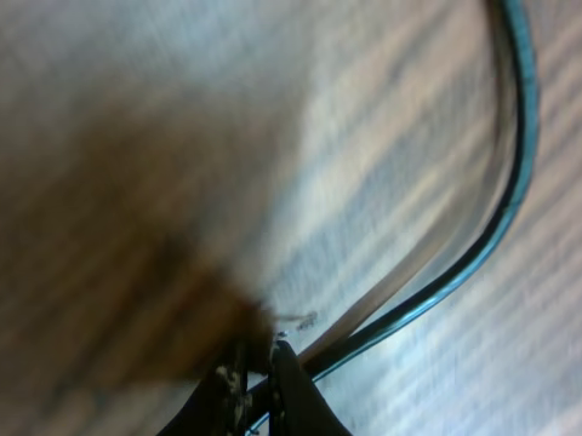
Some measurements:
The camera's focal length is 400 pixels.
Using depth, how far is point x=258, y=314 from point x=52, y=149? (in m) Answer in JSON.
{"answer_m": 0.057}
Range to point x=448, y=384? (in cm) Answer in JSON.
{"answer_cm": 11.3}
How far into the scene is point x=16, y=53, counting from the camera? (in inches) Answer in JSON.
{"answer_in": 2.7}
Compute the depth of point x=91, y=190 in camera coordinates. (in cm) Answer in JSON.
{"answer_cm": 7.8}
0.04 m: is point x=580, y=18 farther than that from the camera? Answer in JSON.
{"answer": true}
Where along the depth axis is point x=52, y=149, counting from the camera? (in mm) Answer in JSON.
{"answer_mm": 74}
